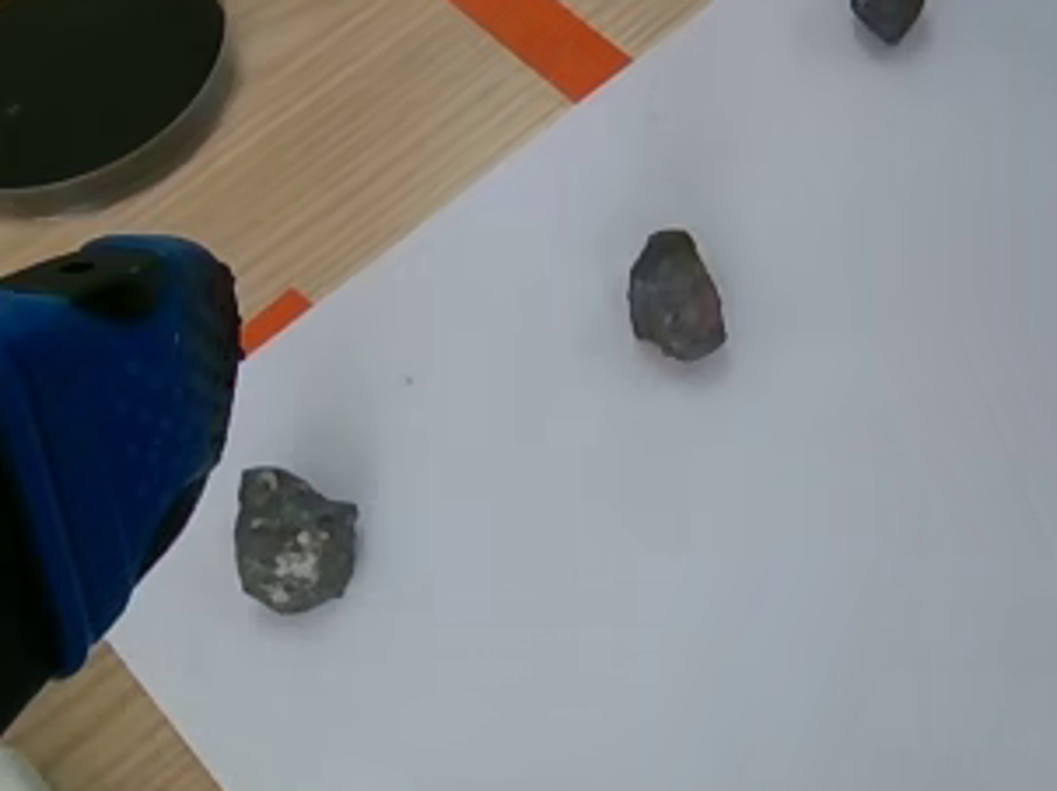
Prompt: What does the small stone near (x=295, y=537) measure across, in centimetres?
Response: 2.3cm.

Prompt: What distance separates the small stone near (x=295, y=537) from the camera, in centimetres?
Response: 26.7cm.

